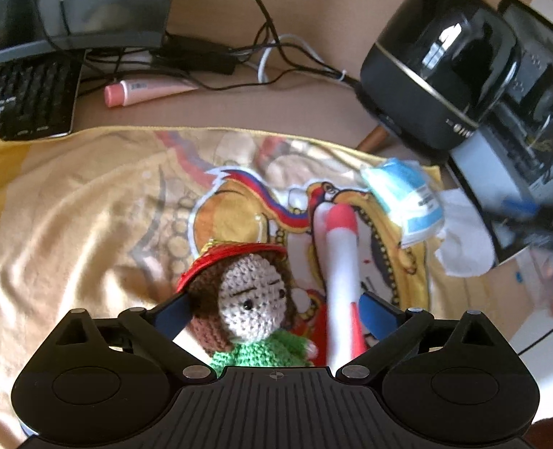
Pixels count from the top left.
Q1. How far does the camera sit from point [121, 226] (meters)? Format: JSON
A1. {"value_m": 0.193}

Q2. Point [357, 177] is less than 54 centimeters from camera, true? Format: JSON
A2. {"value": true}

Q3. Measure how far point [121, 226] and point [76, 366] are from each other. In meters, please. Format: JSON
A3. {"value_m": 0.164}

